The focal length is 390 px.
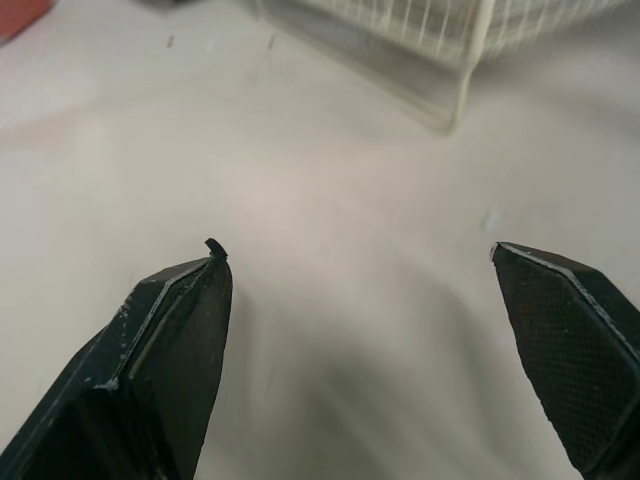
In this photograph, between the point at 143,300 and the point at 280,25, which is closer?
the point at 143,300

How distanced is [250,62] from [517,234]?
0.20 m

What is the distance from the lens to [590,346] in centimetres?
6.5

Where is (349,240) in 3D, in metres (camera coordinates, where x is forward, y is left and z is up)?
(0.143, -0.008, -0.002)

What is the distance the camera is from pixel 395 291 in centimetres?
12.9

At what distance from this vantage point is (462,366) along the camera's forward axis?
0.11m

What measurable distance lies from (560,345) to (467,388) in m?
0.04

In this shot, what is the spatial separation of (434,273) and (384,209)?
0.112 feet

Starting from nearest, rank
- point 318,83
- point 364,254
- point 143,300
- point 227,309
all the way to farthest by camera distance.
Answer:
point 143,300 < point 227,309 < point 364,254 < point 318,83

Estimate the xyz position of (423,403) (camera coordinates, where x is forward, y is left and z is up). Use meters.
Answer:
(0.106, -0.026, -0.046)

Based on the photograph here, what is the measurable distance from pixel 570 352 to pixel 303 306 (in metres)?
0.08

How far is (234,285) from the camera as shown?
0.13m

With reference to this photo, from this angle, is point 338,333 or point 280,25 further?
point 280,25

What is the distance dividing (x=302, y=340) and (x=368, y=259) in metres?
0.04

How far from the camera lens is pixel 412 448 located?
100mm

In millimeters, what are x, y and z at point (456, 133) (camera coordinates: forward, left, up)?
(184, -60, 47)

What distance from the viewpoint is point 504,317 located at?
11.8 centimetres

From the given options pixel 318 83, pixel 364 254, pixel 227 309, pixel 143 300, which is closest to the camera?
pixel 143 300

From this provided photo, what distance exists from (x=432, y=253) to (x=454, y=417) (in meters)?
0.05

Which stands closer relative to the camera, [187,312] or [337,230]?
[187,312]

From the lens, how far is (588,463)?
0.214 ft

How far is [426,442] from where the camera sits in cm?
10.0

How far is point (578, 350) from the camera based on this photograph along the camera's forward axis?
2.69 inches
